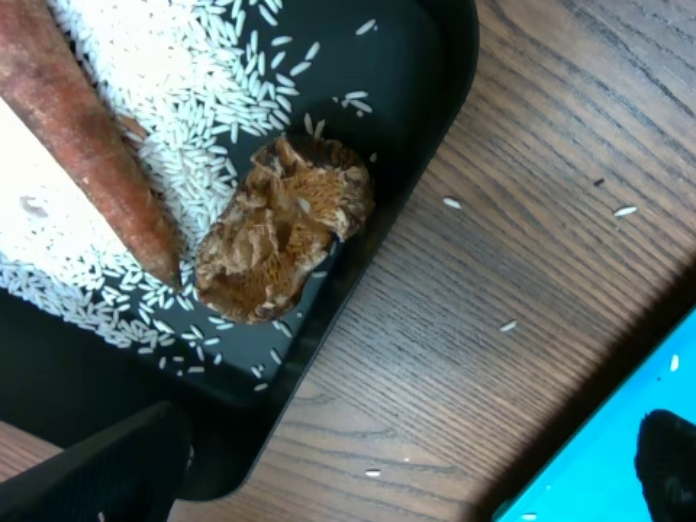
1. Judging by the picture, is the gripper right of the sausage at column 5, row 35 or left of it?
Right
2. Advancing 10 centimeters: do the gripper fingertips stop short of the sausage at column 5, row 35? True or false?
False
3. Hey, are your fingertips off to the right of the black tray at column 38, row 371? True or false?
True
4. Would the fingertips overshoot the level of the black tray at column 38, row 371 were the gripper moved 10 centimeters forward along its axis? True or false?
True
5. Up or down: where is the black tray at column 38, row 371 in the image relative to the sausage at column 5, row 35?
Down
